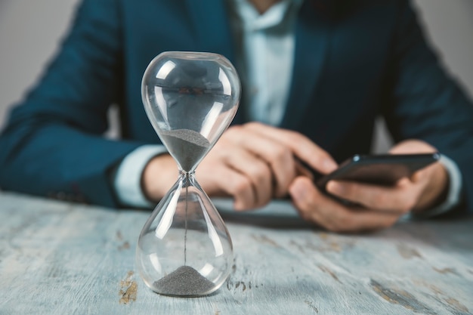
Question: How long is the hourglass located at (188, 137) please? Roughly is fine.
Answer: 16 cm

Question: Which would the camera see as farther away: the hourglass located at (188, 137) or the shirt cuff located at (451, 191)?
Answer: the shirt cuff

Question: Find the distance between the smartphone and the camera. Roughly is fine.
Answer: 72 cm

